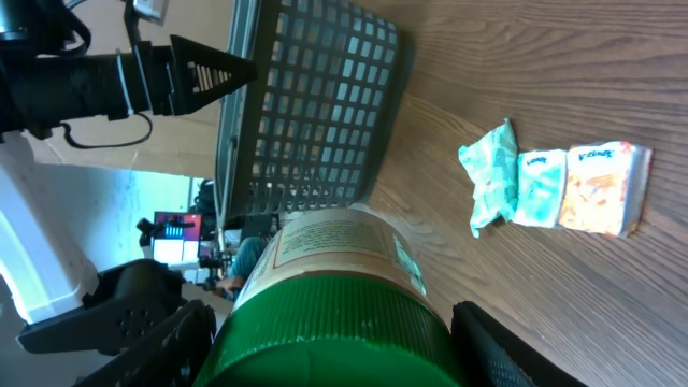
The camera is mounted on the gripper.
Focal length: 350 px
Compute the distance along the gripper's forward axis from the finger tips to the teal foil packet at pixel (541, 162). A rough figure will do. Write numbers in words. twenty-five centimetres
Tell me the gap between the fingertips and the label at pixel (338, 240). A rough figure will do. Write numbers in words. two centimetres
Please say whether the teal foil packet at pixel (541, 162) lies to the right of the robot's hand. yes
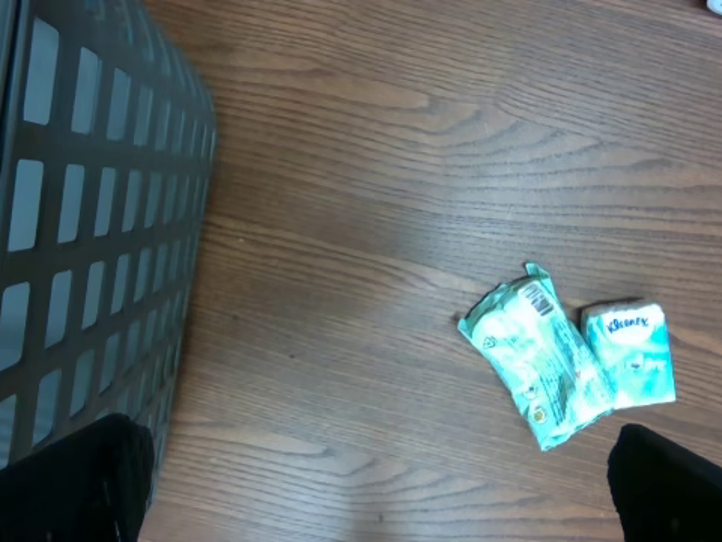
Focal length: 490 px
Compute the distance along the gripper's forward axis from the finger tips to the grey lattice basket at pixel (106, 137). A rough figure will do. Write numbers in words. eleven centimetres
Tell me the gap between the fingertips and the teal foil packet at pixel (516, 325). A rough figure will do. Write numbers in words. twenty-eight centimetres
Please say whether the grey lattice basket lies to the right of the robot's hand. no
